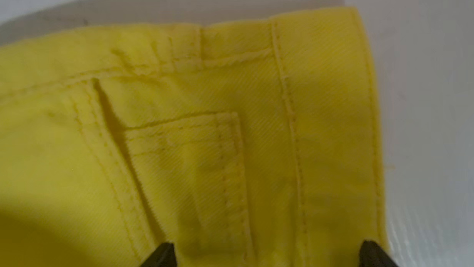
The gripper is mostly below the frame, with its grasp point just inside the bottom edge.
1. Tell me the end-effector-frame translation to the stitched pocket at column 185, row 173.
Left by 30 mm, then up by 25 mm, then forward by 15 mm.
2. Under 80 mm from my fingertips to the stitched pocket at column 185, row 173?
Yep.
